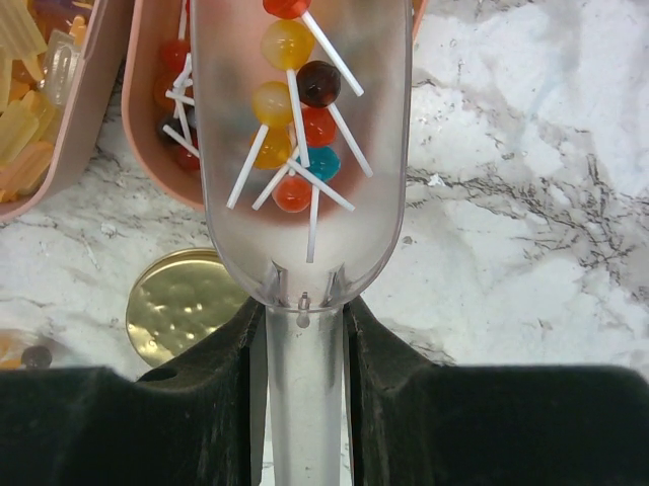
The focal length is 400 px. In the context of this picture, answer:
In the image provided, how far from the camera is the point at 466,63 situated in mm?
201

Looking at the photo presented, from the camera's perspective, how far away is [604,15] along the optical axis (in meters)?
0.20

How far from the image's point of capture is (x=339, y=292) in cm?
12.4

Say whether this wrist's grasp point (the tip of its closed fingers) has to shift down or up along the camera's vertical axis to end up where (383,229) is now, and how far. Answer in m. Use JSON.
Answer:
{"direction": "up", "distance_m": 0.025}

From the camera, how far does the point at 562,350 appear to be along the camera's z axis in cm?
28.3

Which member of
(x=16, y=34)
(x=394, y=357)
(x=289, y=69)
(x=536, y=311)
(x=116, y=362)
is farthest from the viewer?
(x=536, y=311)

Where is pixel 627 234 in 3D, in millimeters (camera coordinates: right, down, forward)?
(193, -7, 253)

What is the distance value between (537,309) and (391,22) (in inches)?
8.71

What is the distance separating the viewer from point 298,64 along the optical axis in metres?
0.12

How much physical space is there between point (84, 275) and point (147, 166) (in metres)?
0.10

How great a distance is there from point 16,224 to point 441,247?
23.2 centimetres

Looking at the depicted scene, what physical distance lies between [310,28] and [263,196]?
5.3 cm

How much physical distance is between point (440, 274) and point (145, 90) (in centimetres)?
18.6

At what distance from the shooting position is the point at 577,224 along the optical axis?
9.65 inches

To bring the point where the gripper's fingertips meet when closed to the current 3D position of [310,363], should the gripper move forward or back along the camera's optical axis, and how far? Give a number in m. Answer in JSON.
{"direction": "back", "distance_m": 0.027}

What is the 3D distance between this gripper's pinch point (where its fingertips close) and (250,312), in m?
0.04

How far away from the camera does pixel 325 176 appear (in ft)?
0.42

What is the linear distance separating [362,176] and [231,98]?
47 millimetres

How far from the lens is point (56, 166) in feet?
0.50

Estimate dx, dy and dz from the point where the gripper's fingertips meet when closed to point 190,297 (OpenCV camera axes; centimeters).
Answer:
(-7.0, 0.9, 6.9)

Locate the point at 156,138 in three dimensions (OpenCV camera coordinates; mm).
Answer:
(-74, -47, 171)

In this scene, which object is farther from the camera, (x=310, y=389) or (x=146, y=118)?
(x=146, y=118)

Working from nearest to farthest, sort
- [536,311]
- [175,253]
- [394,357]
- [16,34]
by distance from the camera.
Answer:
[394,357], [16,34], [175,253], [536,311]

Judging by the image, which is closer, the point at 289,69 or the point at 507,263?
the point at 289,69

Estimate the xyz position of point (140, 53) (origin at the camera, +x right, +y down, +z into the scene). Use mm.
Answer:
(-70, -72, 147)

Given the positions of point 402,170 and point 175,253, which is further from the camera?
point 175,253

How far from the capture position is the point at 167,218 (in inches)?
8.32
